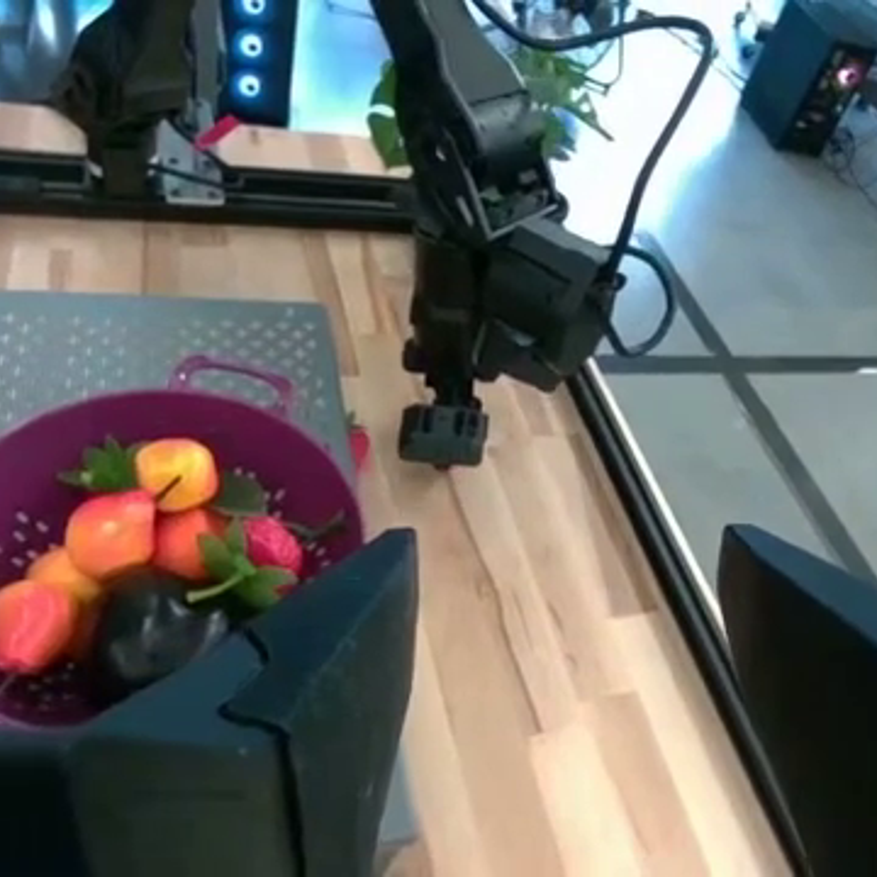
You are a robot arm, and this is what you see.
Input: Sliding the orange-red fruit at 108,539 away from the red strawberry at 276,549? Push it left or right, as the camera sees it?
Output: left
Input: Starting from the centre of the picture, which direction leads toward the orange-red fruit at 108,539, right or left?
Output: left
